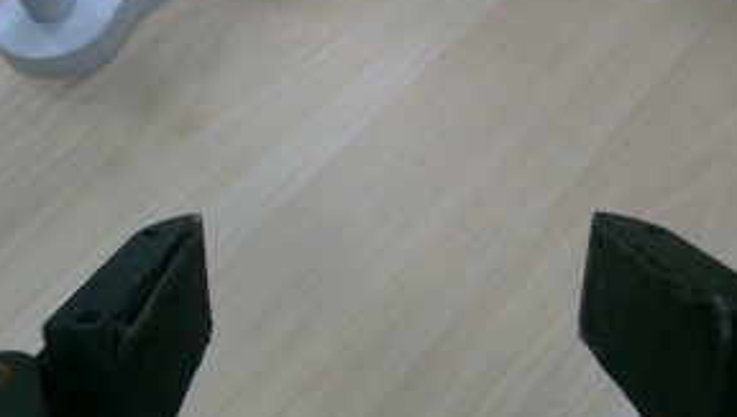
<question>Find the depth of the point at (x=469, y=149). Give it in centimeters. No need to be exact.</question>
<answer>About 24 centimeters</answer>
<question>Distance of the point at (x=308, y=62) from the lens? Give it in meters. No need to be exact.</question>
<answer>About 0.25 meters</answer>
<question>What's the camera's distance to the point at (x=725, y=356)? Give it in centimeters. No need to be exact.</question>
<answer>About 7 centimeters</answer>
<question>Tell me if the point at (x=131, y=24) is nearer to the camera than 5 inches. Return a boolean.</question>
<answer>False</answer>
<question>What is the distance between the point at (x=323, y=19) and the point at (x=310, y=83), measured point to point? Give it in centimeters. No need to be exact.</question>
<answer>About 3 centimeters</answer>
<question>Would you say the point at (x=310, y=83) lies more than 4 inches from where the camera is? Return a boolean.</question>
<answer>True</answer>
